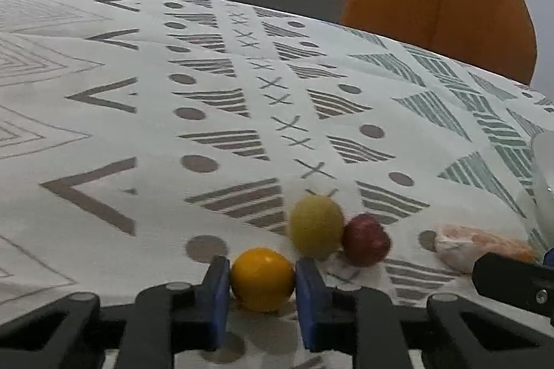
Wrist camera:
When the dark red round fruit seen at (365, 239) is spotted after the small round orange-yellow fruit seen at (262, 279) during a straight side-to-side glance across the photo, toward which side, right or left, is the glance moving?
Right
Rotate this picture by 180°. Which side is the small round orange-yellow fruit seen at (262, 279) on relative to the dark red round fruit seen at (365, 239), right or left?
Right
